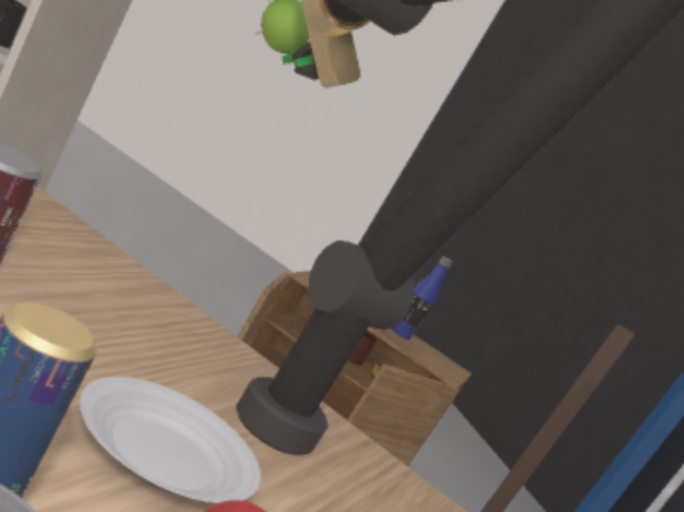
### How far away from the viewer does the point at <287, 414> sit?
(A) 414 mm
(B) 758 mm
(B)

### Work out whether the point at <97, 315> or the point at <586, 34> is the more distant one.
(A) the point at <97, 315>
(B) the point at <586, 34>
(A)

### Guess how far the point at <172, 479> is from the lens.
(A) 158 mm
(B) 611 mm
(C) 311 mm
(B)

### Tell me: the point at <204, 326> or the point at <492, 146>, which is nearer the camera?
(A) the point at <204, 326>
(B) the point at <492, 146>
(B)

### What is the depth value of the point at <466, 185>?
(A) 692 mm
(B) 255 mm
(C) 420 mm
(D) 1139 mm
(A)

